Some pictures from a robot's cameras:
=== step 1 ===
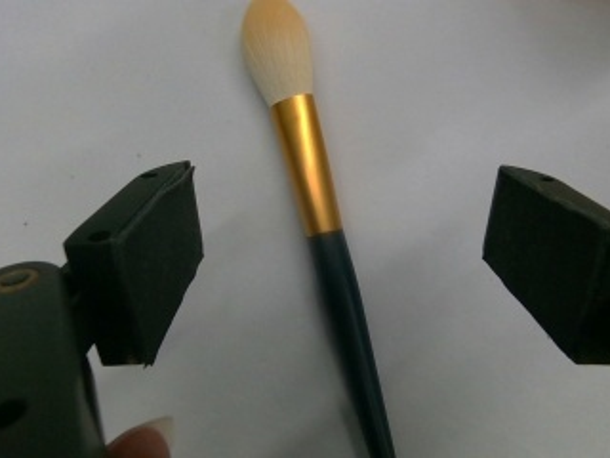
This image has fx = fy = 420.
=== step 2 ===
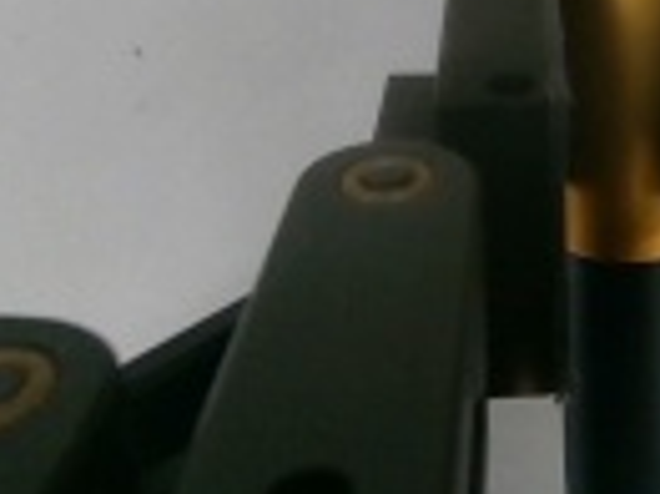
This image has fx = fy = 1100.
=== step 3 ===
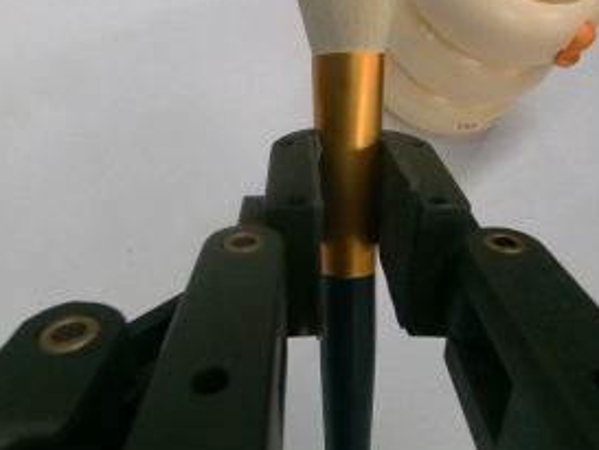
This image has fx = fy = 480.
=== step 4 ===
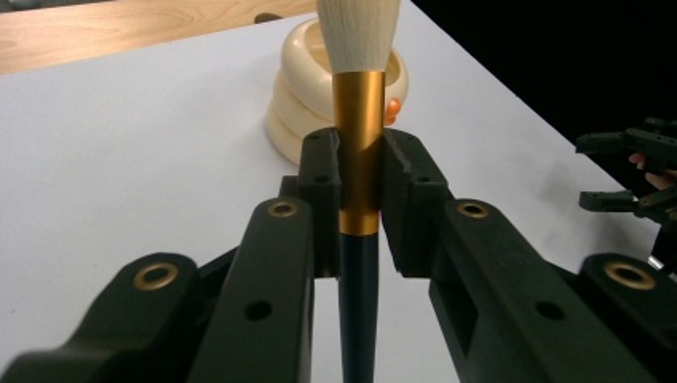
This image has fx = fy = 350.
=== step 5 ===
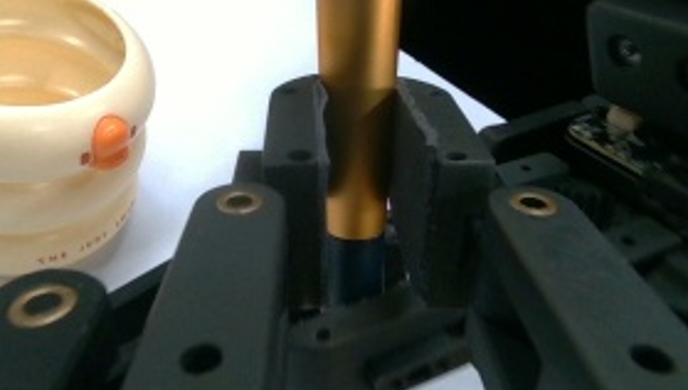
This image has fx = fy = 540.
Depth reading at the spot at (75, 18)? 22.9 centimetres or so.
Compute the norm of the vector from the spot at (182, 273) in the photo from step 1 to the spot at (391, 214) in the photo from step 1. ~8.1 centimetres
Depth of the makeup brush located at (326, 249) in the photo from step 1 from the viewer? It's roughly 13.8 centimetres from the lens.
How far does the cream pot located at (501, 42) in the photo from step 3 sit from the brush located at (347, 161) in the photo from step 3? Around 14.1 centimetres, point to point.
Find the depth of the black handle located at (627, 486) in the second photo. Roughly 10.7 centimetres.
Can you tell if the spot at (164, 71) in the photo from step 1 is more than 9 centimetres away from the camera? Yes.
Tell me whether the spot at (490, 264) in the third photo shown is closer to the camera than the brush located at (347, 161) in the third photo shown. Yes.
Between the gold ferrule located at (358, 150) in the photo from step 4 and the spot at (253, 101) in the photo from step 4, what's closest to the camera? Looks like the gold ferrule located at (358, 150) in the photo from step 4.
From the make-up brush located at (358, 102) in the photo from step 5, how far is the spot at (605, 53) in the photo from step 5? Around 8.7 centimetres.
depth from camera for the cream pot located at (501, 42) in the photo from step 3 I'd say 20.0 centimetres.
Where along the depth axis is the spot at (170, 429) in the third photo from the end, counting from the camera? Looks like 4.7 centimetres.
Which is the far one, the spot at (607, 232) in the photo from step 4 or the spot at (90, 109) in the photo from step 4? It would be the spot at (607, 232) in the photo from step 4.
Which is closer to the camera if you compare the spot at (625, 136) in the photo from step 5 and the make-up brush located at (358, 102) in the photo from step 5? The make-up brush located at (358, 102) in the photo from step 5, it seems.
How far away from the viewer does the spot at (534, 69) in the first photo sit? Roughly 15.7 centimetres.
